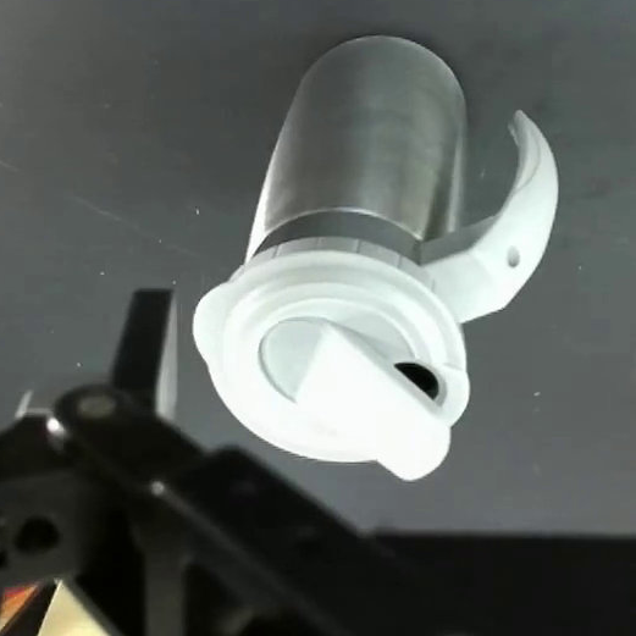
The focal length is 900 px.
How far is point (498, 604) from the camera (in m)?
0.085
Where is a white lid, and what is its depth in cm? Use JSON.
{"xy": [328, 313], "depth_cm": 28.6}
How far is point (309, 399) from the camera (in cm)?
29.8
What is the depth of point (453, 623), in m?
0.072
